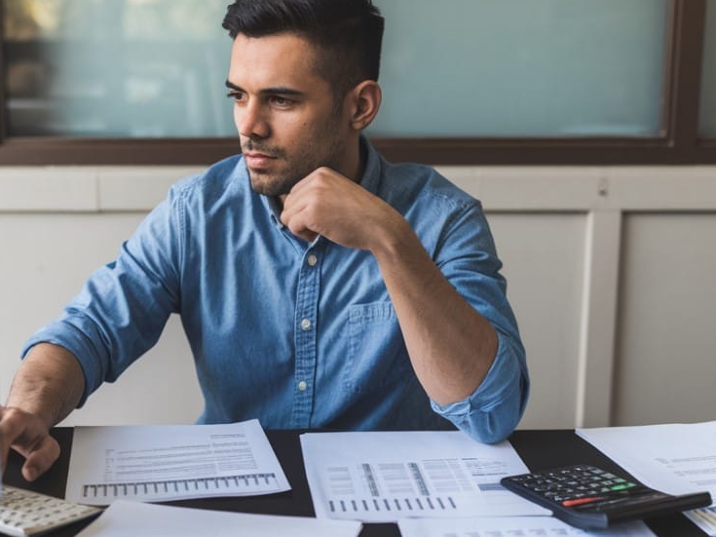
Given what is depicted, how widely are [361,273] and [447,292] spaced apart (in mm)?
268

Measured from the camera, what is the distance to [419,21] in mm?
2376

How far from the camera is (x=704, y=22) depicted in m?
2.40

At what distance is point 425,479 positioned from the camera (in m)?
1.09

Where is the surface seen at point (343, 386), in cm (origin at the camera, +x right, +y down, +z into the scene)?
(-2, 19, 149)

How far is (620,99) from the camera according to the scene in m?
2.45

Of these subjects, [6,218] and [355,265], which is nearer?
[355,265]

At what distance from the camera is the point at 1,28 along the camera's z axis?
7.38ft

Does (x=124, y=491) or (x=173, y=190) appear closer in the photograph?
(x=124, y=491)

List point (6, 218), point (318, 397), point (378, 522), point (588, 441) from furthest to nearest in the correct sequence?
point (6, 218)
point (318, 397)
point (588, 441)
point (378, 522)

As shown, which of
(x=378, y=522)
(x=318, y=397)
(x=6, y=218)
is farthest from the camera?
(x=6, y=218)

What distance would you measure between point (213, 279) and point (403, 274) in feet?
1.39

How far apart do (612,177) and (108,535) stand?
1.75 metres

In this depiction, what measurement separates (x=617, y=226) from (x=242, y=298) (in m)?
1.18

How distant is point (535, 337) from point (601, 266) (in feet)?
0.79

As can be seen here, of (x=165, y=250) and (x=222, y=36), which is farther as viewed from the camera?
(x=222, y=36)

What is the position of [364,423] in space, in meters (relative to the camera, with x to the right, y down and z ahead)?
(0.01, 0.25, 1.50)

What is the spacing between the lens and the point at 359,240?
49.9 inches

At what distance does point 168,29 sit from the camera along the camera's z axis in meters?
2.34

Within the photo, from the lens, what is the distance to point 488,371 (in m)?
1.25

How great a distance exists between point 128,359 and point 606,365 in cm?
138

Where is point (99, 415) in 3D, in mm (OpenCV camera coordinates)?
(-659, 376, 2368)

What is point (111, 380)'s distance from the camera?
1465mm
